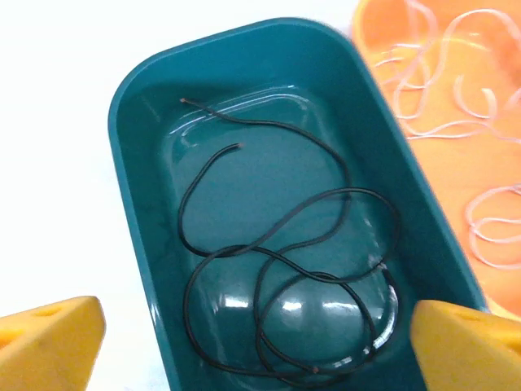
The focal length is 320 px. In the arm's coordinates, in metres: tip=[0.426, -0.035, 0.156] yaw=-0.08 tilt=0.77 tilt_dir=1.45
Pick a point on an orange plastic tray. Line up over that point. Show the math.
Orange plastic tray: at (461, 167)
Spot straight below the gripper: (247, 308)
Offset right in the image ≈ 0.167 m
Offset up in the image ≈ 0.107 m
Image right, in the arm's axes = (cos(yaw), sin(yaw)) = (cos(-0.08), sin(-0.08)) = (0.997, -0.080)
Image up, in the arm's axes = (-sin(yaw), cos(yaw)) = (0.080, 0.997)
Move = offset right × image right + offset up × image up = 0.167 × (0.997, -0.080) + 0.107 × (0.080, 0.997) = (0.175, 0.093) m
New position = tip + move = (0.426, -0.035) + (0.175, 0.093) = (0.601, 0.058) m
Distance to move = √(0.175² + 0.093²) = 0.198 m
Lined up to begin with (within 0.02 m)? 0.198 ≥ 0.02, so no
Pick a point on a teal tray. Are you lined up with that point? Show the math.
Teal tray: at (291, 71)
Spot straight below the gripper: (247, 308)
Offset right in the image ≈ 0.029 m
Offset up in the image ≈ 0.172 m
Image right, in the arm's axes = (cos(yaw), sin(yaw)) = (cos(-0.08), sin(-0.08)) = (0.997, -0.080)
Image up, in the arm's axes = (-sin(yaw), cos(yaw)) = (0.080, 0.997)
Move = offset right × image right + offset up × image up = 0.029 × (0.997, -0.080) + 0.172 × (0.080, 0.997) = (0.043, 0.169) m
New position = tip + move = (0.426, -0.035) + (0.043, 0.169) = (0.469, 0.134) m
Distance to move = √(0.043² + 0.169²) = 0.174 m
Lined up (within 0.02 m)? 0.174 ≥ 0.02, so no
